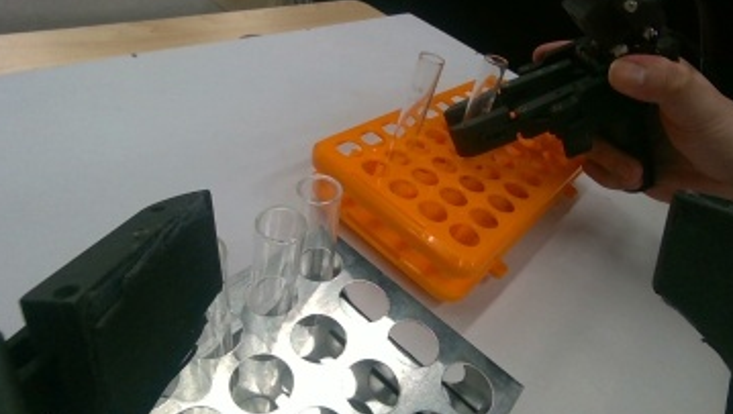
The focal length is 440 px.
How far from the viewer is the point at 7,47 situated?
15.39 inches

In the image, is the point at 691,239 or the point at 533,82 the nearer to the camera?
the point at 691,239

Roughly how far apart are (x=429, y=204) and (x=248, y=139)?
159 mm

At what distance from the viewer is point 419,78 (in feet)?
0.82

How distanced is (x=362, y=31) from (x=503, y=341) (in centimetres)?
42.8

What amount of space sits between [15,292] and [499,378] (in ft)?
0.73

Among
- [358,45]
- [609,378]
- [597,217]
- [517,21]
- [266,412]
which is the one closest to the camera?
[266,412]

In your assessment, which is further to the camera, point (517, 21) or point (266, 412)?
point (517, 21)

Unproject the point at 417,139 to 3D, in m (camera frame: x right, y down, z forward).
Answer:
(0.036, -0.047, 0.307)

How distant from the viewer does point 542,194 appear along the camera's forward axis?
0.29m

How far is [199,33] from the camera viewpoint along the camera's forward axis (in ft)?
1.61

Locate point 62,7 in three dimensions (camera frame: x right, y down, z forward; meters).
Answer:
(-1.147, -0.758, 1.710)

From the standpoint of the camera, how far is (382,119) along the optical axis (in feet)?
1.03

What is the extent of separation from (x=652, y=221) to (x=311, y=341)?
1.188 ft

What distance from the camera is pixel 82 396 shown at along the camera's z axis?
0.06 meters

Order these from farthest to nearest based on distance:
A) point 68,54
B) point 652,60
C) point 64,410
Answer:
point 68,54 → point 652,60 → point 64,410

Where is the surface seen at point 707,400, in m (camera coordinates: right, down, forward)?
(0.205, 0.117, 0.256)

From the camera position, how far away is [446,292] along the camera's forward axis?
9.76 inches

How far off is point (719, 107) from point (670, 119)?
26mm

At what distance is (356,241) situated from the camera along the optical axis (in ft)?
0.94

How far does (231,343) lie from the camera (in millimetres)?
143

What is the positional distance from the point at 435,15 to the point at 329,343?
1346mm
